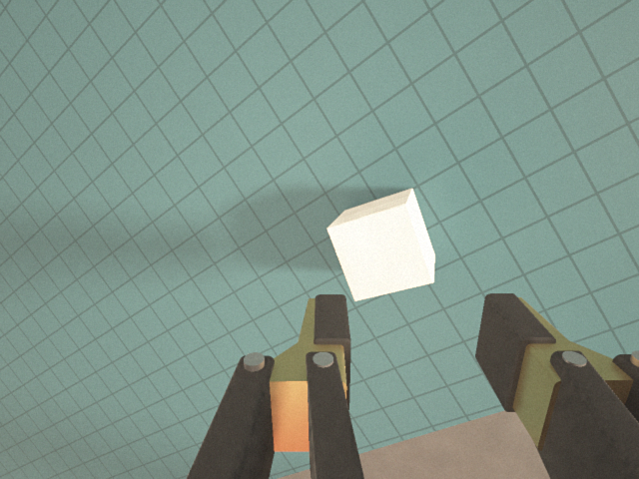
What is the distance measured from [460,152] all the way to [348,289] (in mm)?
86

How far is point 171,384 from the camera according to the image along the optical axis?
0.262 meters

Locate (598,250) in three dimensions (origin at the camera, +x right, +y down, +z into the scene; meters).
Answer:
(0.118, 0.005, 0.167)

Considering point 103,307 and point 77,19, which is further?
point 103,307

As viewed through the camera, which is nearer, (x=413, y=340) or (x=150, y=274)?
(x=413, y=340)

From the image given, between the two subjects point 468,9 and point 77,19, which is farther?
point 77,19

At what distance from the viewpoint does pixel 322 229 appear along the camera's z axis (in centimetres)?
19.9

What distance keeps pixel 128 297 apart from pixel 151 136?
105 mm

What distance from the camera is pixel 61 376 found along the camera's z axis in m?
0.293

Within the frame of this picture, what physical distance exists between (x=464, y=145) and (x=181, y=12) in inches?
5.73

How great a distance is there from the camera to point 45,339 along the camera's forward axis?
0.285 meters

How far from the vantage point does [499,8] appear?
0.152 meters

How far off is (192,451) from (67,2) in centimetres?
28.2

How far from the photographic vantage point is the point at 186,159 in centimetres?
21.0

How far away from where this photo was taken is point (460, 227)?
180 millimetres

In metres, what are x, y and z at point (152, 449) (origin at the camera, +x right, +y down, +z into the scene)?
(-0.122, 0.153, 0.288)

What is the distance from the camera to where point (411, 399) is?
21.4cm
